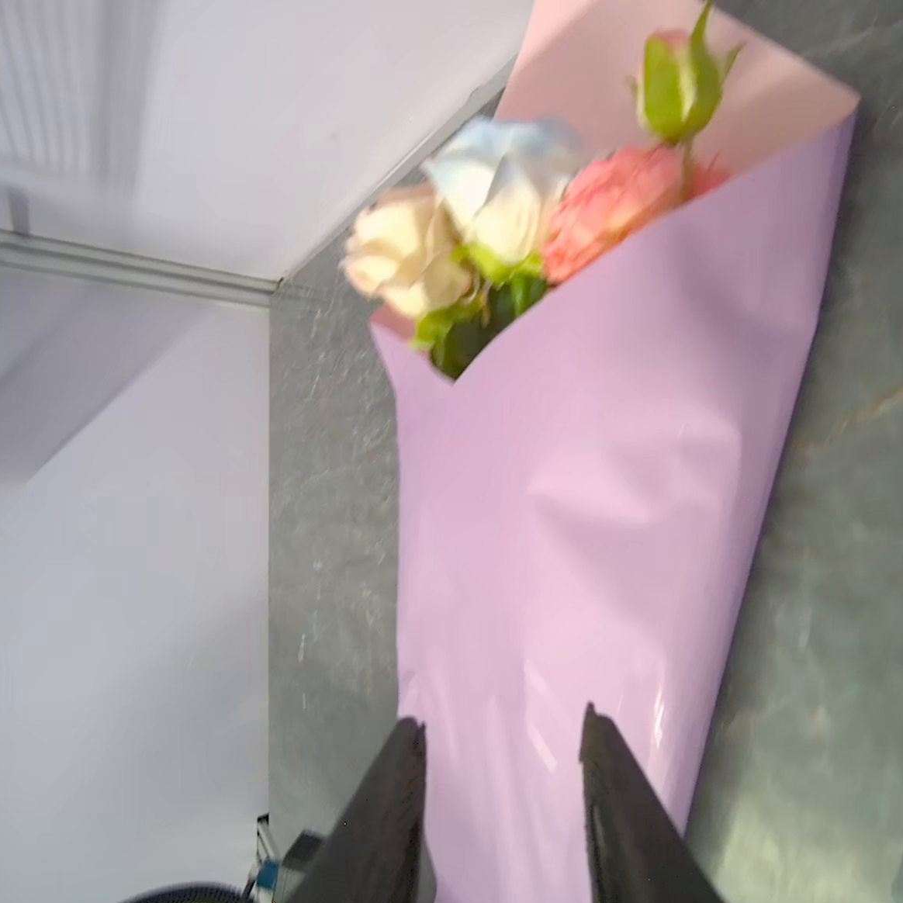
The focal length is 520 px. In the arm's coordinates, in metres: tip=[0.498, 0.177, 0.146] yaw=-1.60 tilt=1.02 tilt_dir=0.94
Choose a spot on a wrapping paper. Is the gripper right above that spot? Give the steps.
Wrapping paper: at (589, 463)
Going straight down, the gripper lands at: (814, 617)
Offset right in the image ≈ -0.059 m
Offset up in the image ≈ 0.048 m
Image right, in the arm's axes = (cos(yaw), sin(yaw)) = (cos(-1.60), sin(-1.60)) = (-0.029, -1.000)
Image up, in the arm's axes = (-sin(yaw), cos(yaw)) = (1.000, -0.029)
Move = offset right × image right + offset up × image up = -0.059 × (-0.029, -1.000) + 0.048 × (1.000, -0.029) = (0.050, 0.058) m
Target = tip + move = (0.498, 0.177) + (0.050, 0.058) = (0.548, 0.235) m
Distance to move = √(0.050² + 0.058²) = 0.077 m
Lined up (within 0.02 m)? 0.077 ≥ 0.02, so no
